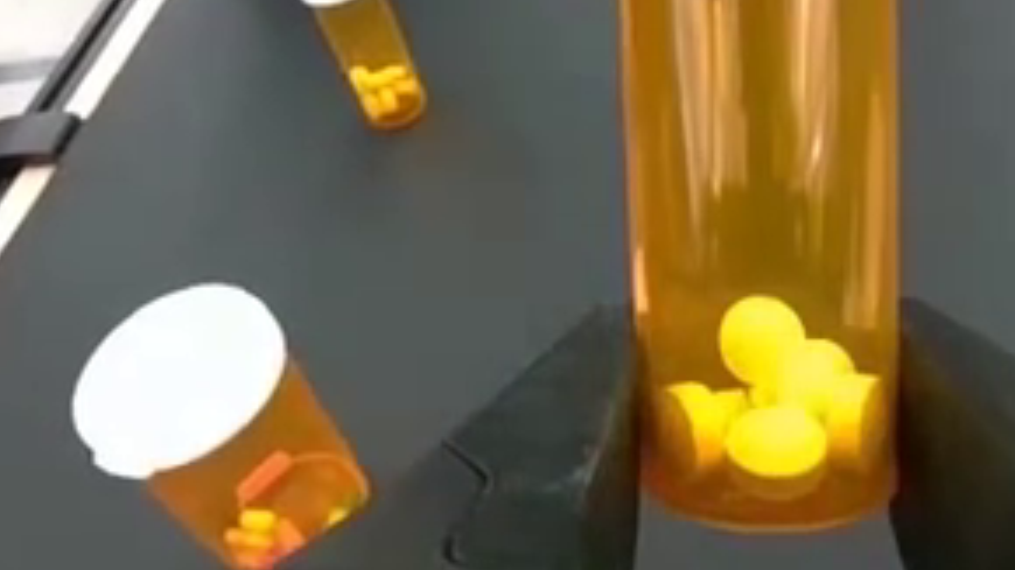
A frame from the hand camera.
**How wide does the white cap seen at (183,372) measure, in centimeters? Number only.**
4.6

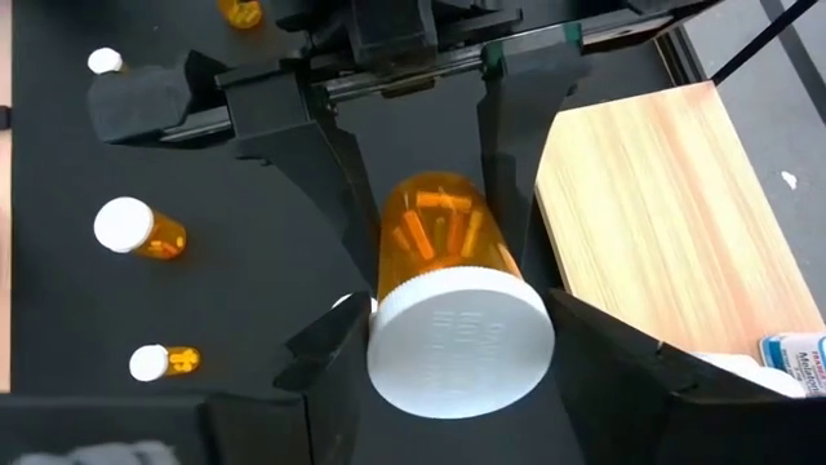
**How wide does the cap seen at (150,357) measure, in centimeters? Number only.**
2.8

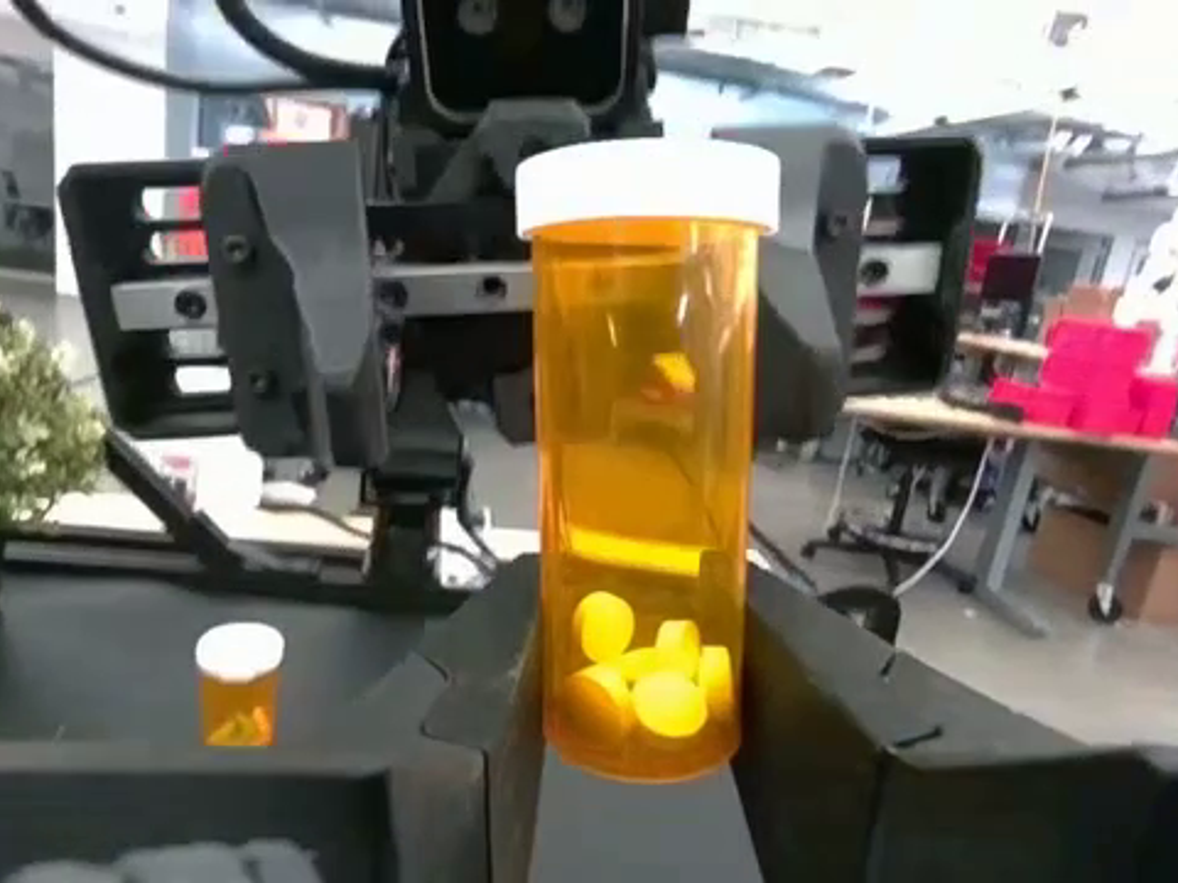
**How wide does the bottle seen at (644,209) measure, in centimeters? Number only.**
2.2

